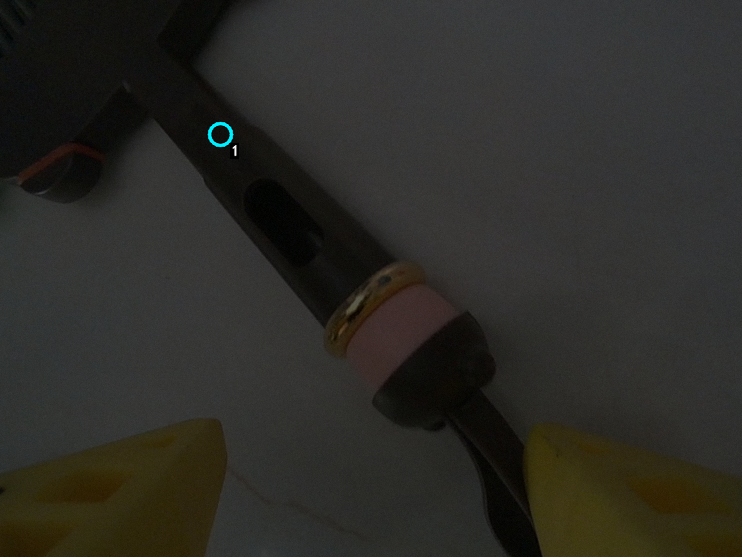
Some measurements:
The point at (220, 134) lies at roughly 12.2cm from the camera.
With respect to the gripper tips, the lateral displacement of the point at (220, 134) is 4.2cm to the left.
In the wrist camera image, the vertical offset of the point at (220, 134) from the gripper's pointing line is 5.2cm up.
